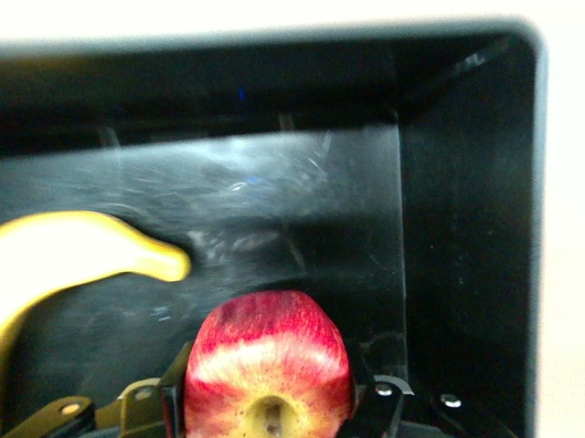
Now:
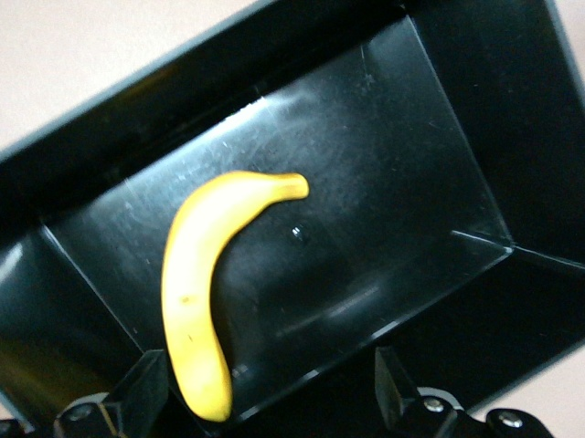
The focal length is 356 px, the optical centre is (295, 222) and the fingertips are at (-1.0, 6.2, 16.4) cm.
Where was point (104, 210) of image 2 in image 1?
out of view
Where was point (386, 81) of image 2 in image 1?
[340, 187]
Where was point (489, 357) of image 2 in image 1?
out of view
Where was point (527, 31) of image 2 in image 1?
[501, 232]
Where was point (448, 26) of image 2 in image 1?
[429, 167]
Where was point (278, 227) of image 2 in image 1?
[136, 298]
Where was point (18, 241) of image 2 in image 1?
out of view
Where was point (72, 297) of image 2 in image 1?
out of view
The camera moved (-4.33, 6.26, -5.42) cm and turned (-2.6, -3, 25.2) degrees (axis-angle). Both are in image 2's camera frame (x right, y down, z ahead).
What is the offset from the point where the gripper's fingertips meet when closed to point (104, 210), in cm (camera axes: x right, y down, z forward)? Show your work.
In image 1: out of view, so can't triangulate
Depth by eye ≈ 24.9 cm
Right of the camera ≈ -13.5 cm
Down from the camera ≈ -0.9 cm
From the fingertips = (right, down, depth) - fingertips = (-13.5, -0.9, 24.9) - (-1.0, 6.2, 16.4) = (-12.5, -7.1, 8.5) cm
If I closed now, would that point be between the fingertips? no
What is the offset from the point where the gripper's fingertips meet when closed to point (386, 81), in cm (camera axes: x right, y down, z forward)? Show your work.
In image 1: (340, 187)
Lens distortion: small
With the camera's turn undone = (340, 187) rotated by (2.6, 3, -25.2) degrees = (336, 151)
Parallax in y = 151 - 81 = 70 px
Pixels from centre = 151 - 222 = -71 px
Depth = (focal length · move down - pixels from centre · move ahead) / parallax = (356 · 6.26 - (-71) · (-5.42)) / 70 = (2228.56 - 384.82) / 70 = 1843.74 / 70 = 26.3 cm
Right of the camera ≈ 6.8 cm
Down from the camera ≈ -10.6 cm
From the fingertips = (right, down, depth) - fingertips = (6.8, -10.6, 26.3) - (-1.0, 6.2, 16.4) = (7.8, -16.8, 9.9) cm
If I closed now, would that point be between the fingertips? no
